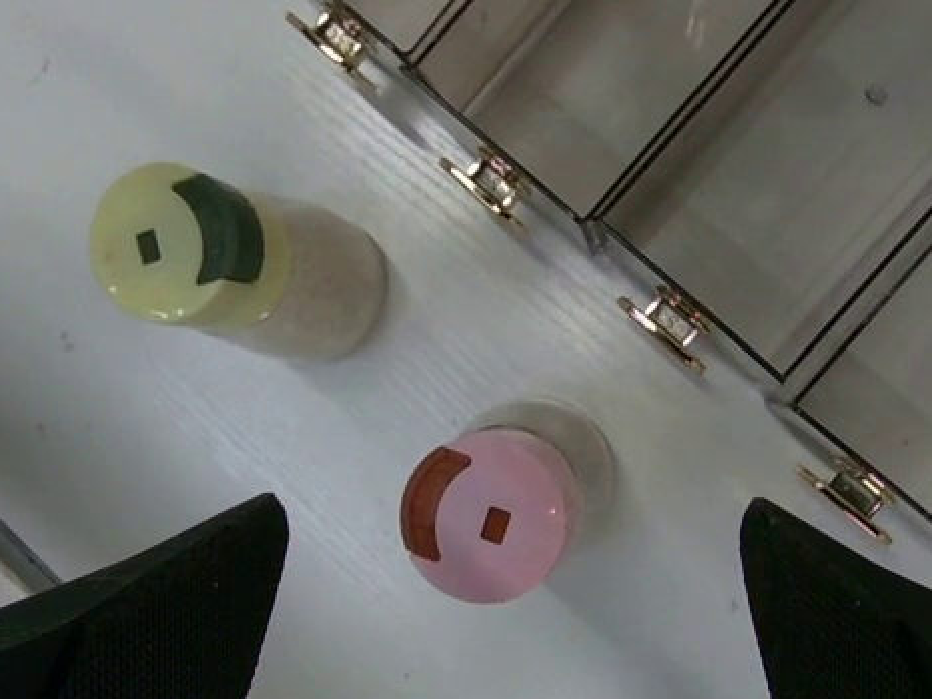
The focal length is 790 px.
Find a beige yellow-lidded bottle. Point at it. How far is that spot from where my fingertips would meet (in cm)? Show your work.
Where the fingertips would meet: pixel (509, 512), depth ≈ 14.9 cm
Beige yellow-lidded bottle: pixel (279, 277), depth ≈ 24.6 cm
Ahead = object depth − fingertip depth = 24.6 − 14.9 = 9.7 cm
Right of the fingertips ≈ -7.6 cm
Down from the fingertips ≈ -6.1 cm
Total distance = √(ahead² + right² + down²) = √(9.7² + (-7.6)² + (-6.1)²) = 13.7 cm
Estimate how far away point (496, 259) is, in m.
0.319
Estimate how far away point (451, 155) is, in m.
0.321
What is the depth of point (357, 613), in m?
0.332
